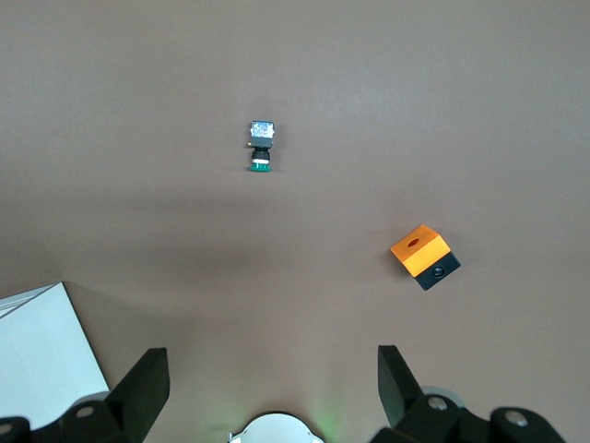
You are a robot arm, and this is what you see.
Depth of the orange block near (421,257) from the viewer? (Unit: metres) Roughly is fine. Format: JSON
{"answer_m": 0.56}

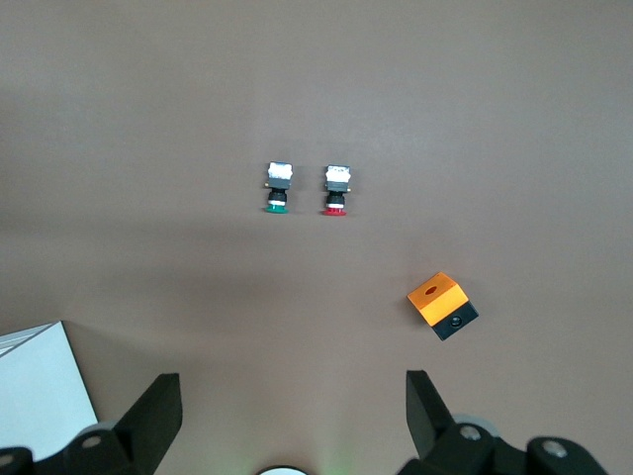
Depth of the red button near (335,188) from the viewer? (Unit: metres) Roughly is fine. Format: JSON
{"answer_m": 0.60}

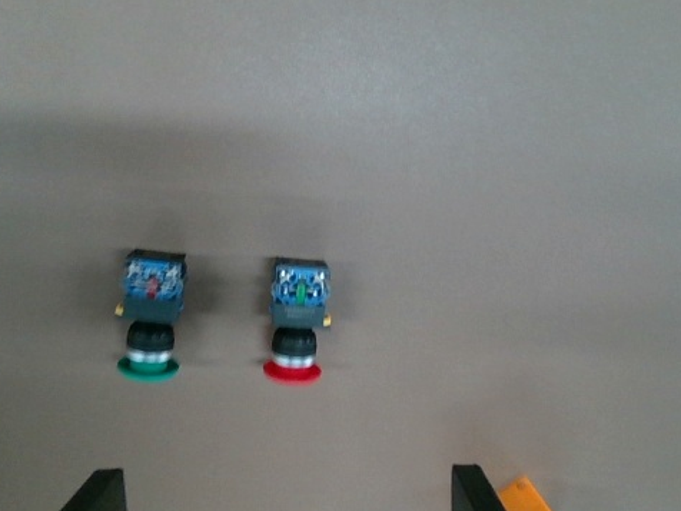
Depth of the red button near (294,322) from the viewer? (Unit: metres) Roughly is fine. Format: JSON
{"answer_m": 0.34}

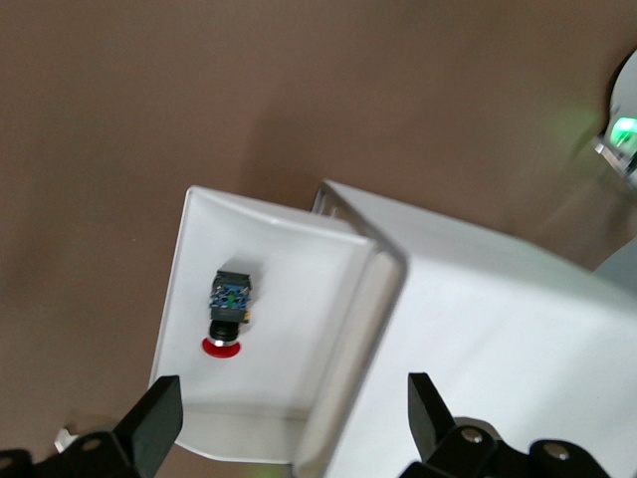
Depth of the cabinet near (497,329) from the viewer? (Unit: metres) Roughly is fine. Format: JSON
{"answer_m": 0.31}

